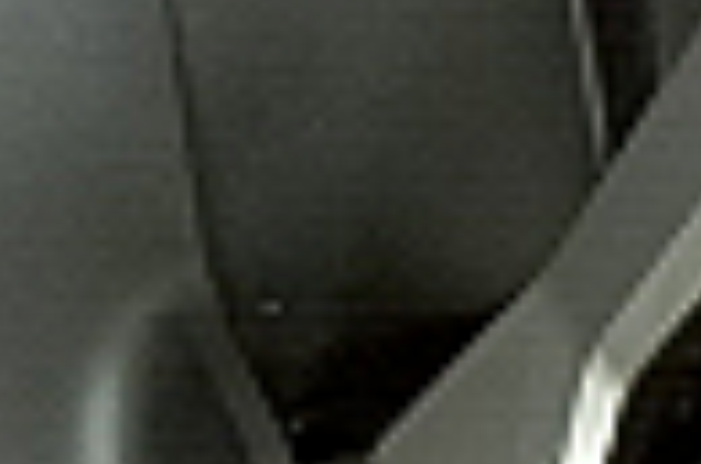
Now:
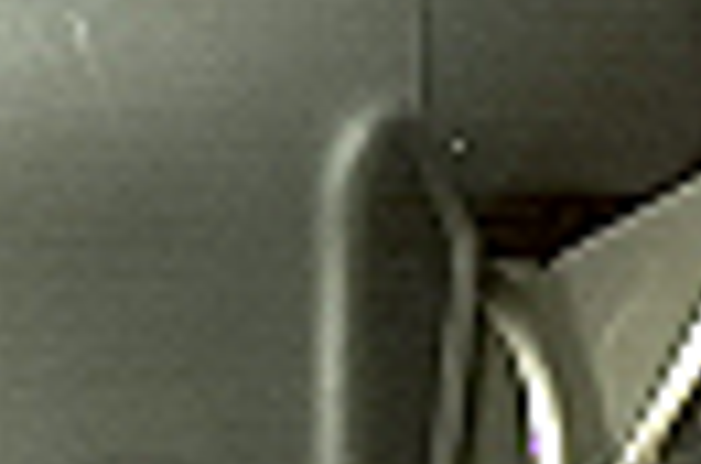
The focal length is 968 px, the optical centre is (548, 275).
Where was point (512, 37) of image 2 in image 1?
[325, 160]
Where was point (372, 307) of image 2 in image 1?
out of view
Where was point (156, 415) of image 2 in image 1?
out of view
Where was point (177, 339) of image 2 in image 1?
out of view
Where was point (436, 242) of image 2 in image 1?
out of view
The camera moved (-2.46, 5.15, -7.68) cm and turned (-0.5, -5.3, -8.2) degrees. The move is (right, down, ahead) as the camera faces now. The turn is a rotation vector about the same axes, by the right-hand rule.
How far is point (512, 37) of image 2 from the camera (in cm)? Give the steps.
Same point in image 1: (325, 160)
Lens distortion: small
Corrected for the turn = (325, 160) rotated by (0.5, 5.3, 8.2) degrees = (436, 129)
Shift in y = 129 - 37 = 92 px
Pixels from centre = 129 - 275 = -146 px
Depth = (focal length × move down - pixels from centre × move ahead) / shift = (968 × 5.15 - (-146) × (-7.68)) / 92 = (4985.2 - 1121.28) / 92 = 3863.92 / 92 = 42.0 cm
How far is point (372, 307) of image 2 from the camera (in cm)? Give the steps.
Same point in image 1: out of view, so can't triangulate
Estimated depth ≈ 35.6 cm
